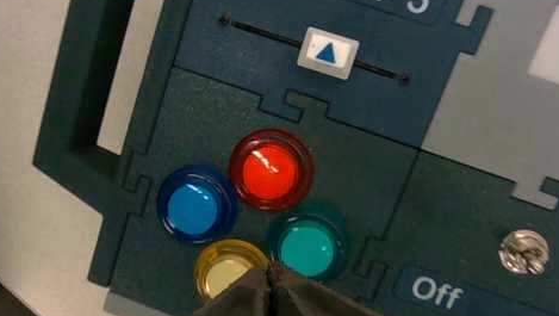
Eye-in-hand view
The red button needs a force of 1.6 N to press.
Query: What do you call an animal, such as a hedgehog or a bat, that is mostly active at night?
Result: An animal that is mostly active at night is called nocturnal.
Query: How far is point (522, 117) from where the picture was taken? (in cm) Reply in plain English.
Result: 19.2 cm.
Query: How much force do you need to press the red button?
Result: 1.6 N
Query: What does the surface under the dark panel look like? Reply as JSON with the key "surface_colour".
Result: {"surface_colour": "pale beige"}
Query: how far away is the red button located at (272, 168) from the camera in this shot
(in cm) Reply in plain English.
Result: I'd say 19.4 cm.
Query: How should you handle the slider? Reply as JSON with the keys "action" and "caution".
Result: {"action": "push the knob gently along its slot", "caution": "do not pull it upwards or force it past the ends of the slot"}
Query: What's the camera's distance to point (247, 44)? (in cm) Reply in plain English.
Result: 19.6 cm, roughly.
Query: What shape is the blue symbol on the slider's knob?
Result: The blue symbol on the knob is a triangle.
